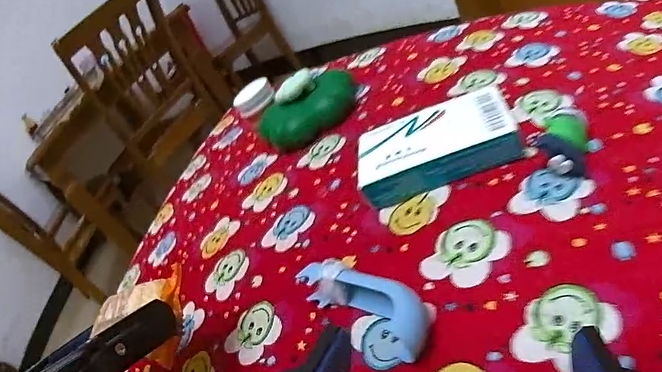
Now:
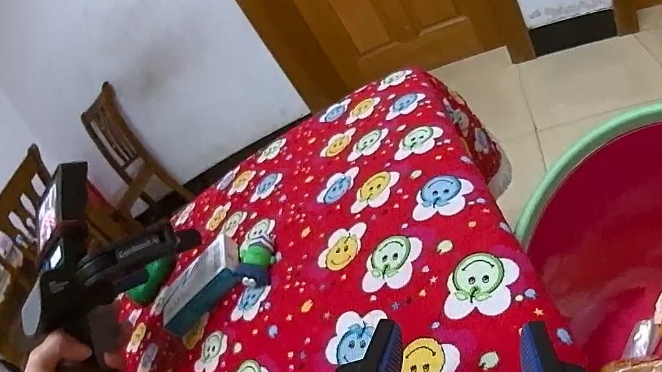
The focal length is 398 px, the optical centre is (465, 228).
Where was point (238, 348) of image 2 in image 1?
[539, 259]
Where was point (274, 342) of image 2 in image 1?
[628, 267]
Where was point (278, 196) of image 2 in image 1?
[564, 71]
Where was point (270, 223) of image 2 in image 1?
[562, 98]
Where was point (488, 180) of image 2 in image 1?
out of view
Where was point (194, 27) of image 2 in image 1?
out of view
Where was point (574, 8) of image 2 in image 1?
out of view
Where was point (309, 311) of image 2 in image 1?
out of view
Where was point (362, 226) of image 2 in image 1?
out of view
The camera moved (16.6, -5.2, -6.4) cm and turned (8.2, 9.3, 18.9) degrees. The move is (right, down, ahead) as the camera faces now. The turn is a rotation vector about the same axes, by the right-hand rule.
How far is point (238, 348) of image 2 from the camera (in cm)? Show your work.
Match in image 1: (539, 259)
Lens distortion: too large to triangulate
Depth: about 22.9 cm
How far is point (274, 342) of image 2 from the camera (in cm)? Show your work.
Match in image 1: (628, 267)
Lens distortion: too large to triangulate
Depth: about 22.1 cm
